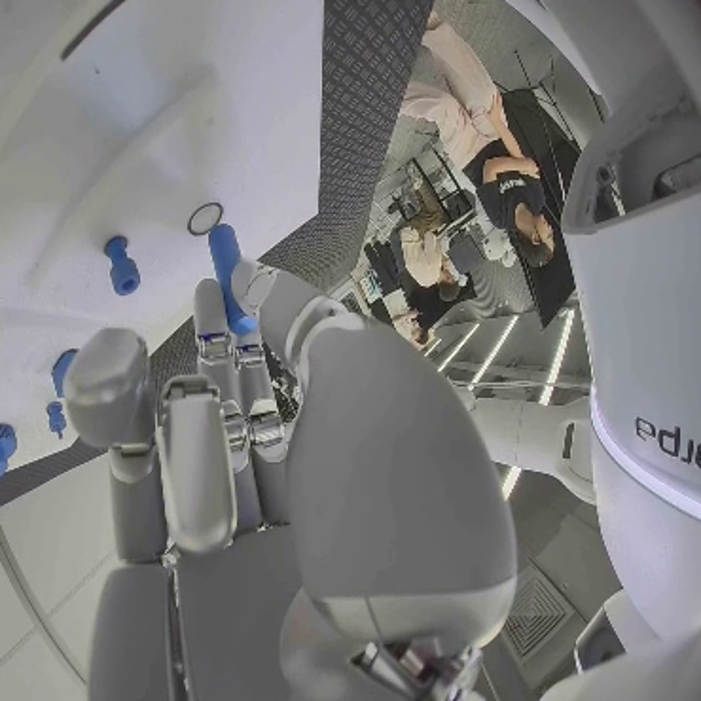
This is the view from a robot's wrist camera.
Does pixel x=281, y=103 or pixel x=139, y=160 sit farther from the camera?
pixel x=281, y=103
What's the distance to pixel x=161, y=292 from the camera position? In cm, please. Number only.
14.4
In terms of distance from the camera, does pixel x=279, y=118 exceed pixel x=114, y=228?
yes
